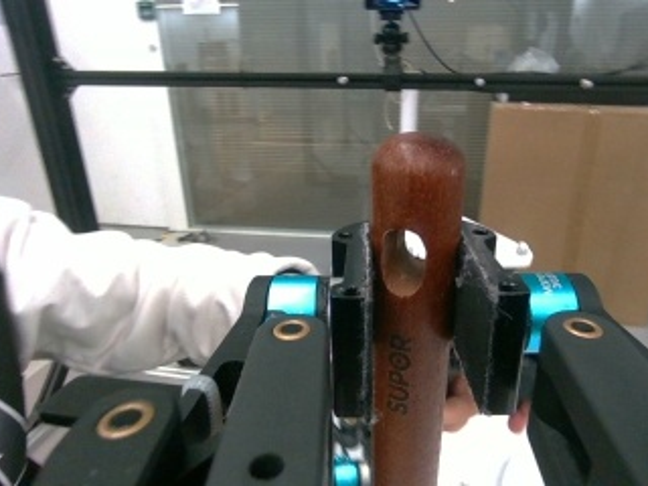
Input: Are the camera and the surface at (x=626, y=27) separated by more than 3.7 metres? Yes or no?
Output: no
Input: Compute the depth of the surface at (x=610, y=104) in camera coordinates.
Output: The estimated depth of the surface at (x=610, y=104) from the camera is 1.66 metres.
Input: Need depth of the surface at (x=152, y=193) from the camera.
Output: Seen from the camera, the surface at (x=152, y=193) lies at a depth of 2.86 metres.
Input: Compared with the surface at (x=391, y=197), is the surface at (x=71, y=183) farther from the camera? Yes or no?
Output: yes
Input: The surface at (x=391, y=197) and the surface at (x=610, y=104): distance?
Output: As the crow flies, the surface at (x=391, y=197) to the surface at (x=610, y=104) is 2.01 metres.
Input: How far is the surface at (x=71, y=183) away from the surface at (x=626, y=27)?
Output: The surface at (x=71, y=183) and the surface at (x=626, y=27) sit about 2.48 metres from each other.
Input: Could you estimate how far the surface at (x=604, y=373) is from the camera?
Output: The camera's distance to the surface at (x=604, y=373) comes out to 0.06 metres.
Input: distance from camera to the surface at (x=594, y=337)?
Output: The camera sees the surface at (x=594, y=337) at a depth of 0.06 metres.
